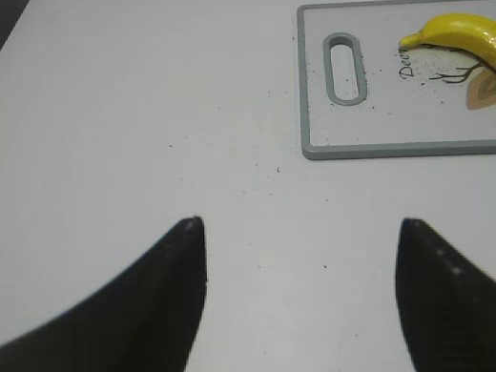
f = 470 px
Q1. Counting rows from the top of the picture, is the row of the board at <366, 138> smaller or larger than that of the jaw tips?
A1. smaller

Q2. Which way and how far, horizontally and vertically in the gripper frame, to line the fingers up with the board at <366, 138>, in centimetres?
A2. 6.3 to the right / 8.6 down

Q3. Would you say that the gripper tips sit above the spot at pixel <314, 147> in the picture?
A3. no

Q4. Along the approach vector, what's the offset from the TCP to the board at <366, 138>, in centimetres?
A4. 29.6

